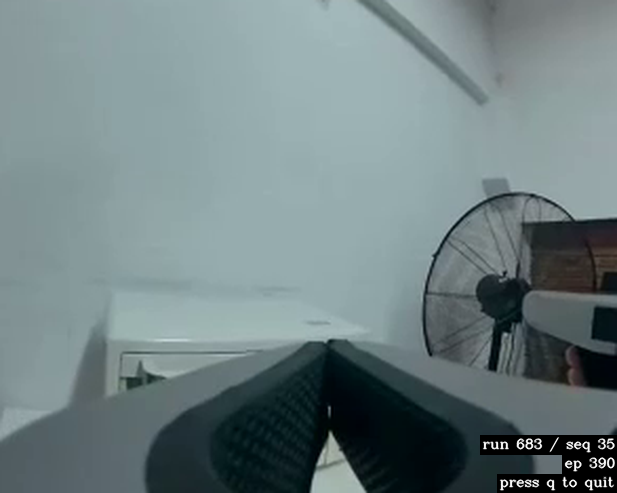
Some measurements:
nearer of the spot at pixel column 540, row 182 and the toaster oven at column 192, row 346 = toaster oven at column 192, row 346
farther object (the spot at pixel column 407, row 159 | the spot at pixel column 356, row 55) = spot at pixel column 407, row 159
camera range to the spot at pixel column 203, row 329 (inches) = 18.0
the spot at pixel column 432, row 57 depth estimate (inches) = 49.2
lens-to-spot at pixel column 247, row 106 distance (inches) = 29.1
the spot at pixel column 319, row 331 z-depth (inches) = 21.0
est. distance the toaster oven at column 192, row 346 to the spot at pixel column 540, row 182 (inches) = 69.2
